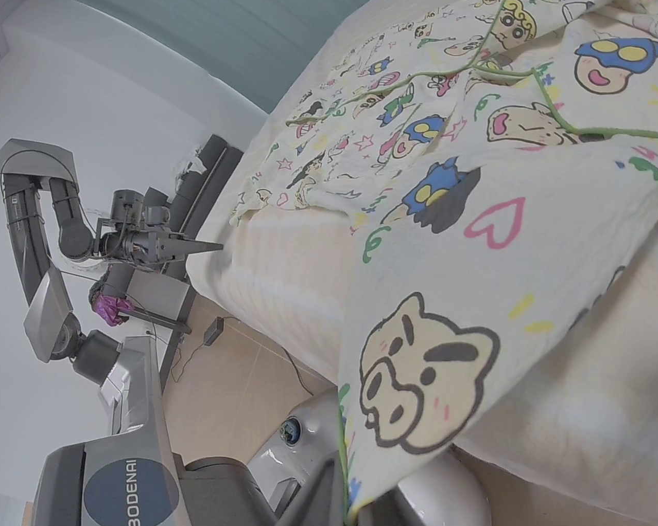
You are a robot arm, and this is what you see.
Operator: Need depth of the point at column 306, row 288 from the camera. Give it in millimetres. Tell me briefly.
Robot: 231 millimeters or so.
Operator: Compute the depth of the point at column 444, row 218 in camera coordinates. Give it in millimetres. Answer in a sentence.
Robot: That's 135 millimeters.
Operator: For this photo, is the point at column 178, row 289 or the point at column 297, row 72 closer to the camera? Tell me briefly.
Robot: The point at column 297, row 72.
